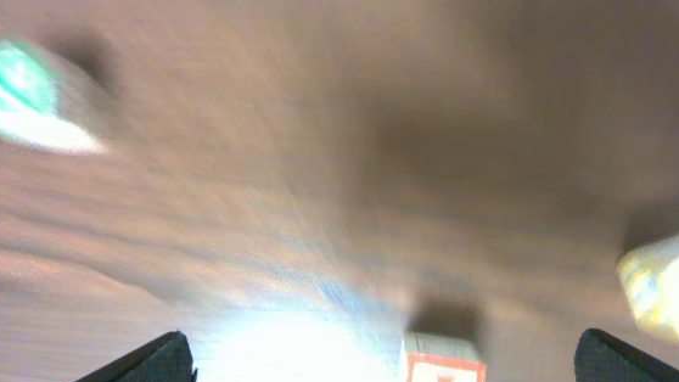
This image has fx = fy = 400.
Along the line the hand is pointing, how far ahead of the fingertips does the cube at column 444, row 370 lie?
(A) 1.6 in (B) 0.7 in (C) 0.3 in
(A)
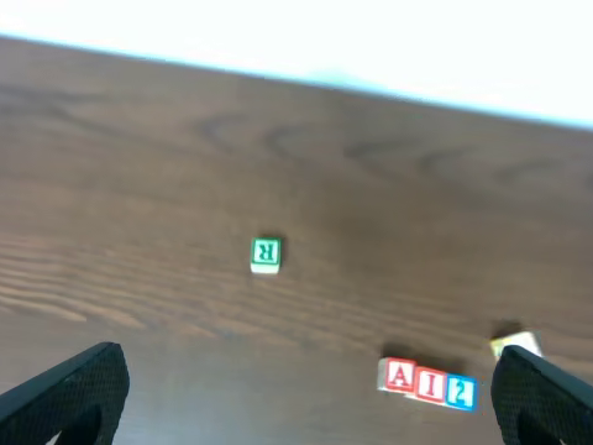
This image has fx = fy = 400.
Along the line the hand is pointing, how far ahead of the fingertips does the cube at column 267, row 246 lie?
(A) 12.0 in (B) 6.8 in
(A)
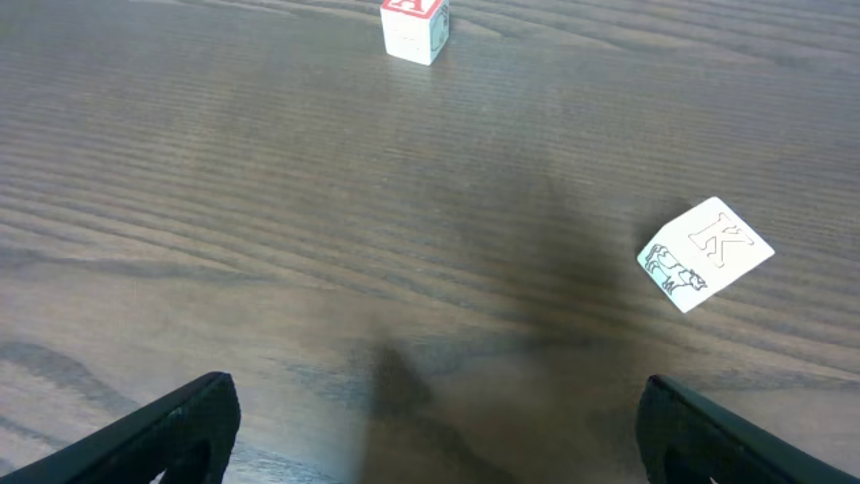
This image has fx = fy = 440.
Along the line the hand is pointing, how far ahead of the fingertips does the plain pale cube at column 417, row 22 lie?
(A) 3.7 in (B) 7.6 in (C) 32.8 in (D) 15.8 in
(B)
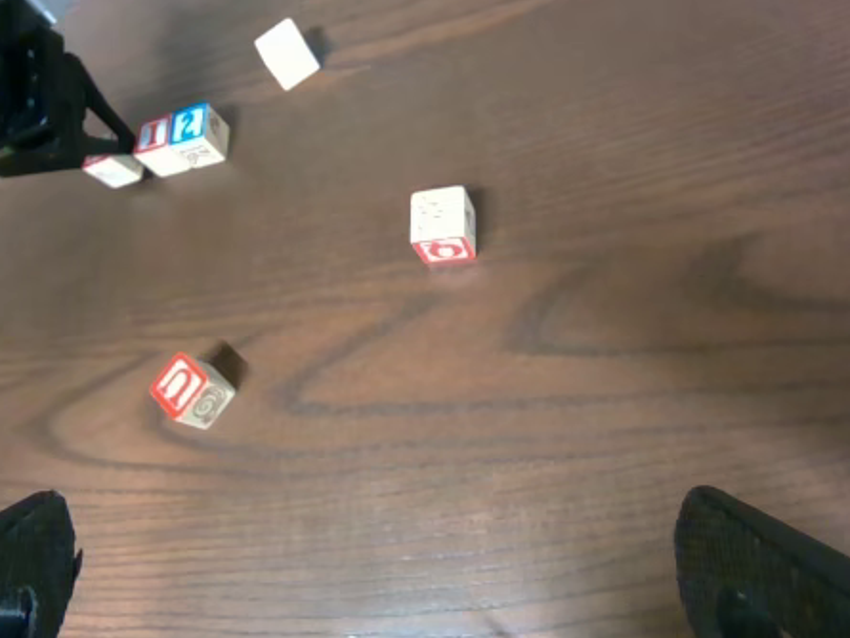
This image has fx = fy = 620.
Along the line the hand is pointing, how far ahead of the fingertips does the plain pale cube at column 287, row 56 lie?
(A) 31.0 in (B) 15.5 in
(B)
